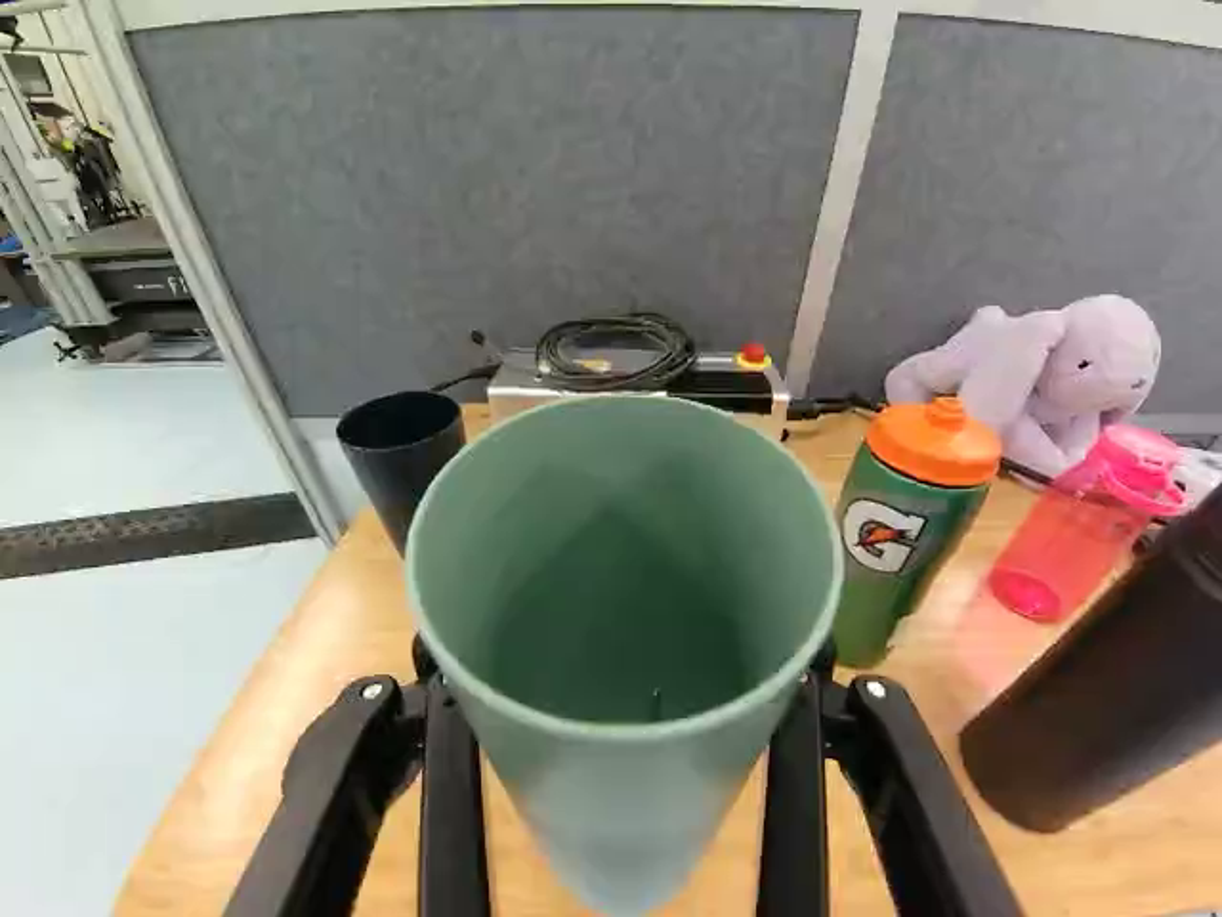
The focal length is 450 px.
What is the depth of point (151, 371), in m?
2.36
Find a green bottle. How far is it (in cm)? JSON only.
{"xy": [927, 459], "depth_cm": 25.3}
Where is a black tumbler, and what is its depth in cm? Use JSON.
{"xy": [384, 425], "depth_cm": 37.7}
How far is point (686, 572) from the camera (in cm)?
14.3
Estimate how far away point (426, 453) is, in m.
0.33
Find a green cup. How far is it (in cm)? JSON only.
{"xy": [625, 568], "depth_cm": 14.9}
